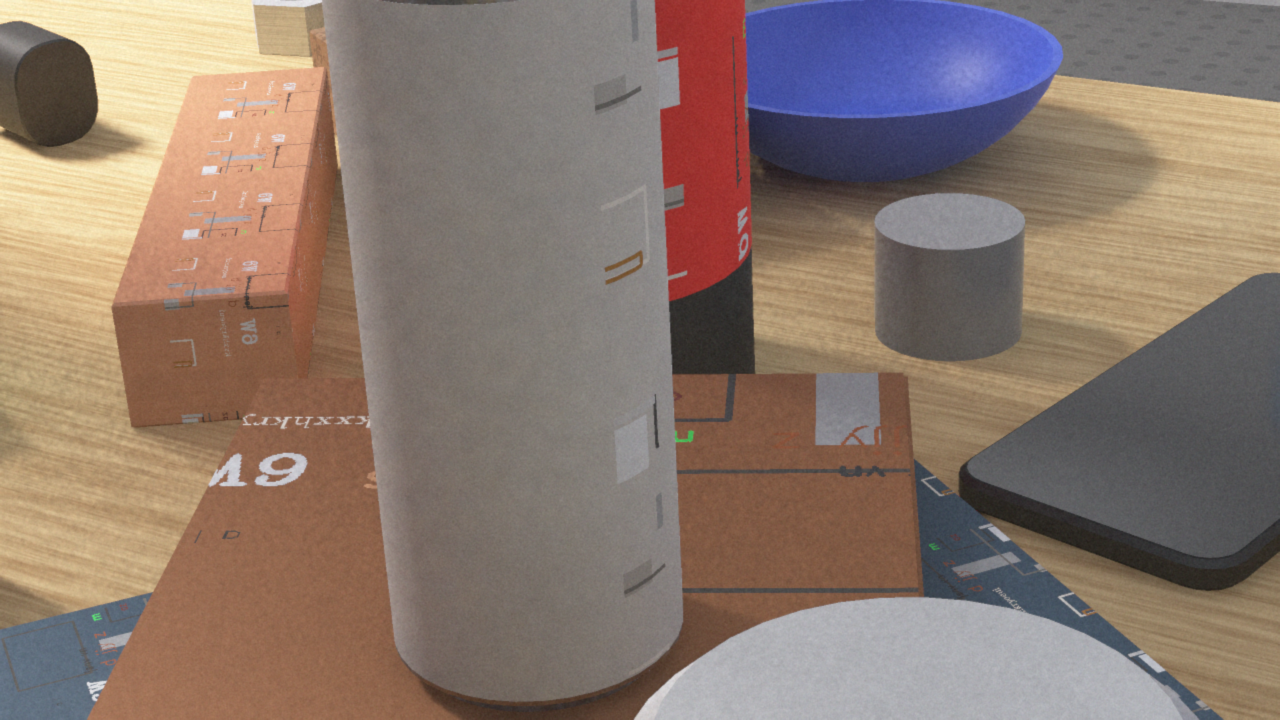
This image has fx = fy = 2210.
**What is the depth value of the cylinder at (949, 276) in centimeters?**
58.8cm

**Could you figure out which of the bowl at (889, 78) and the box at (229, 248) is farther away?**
the bowl

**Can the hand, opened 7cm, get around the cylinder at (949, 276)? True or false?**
true

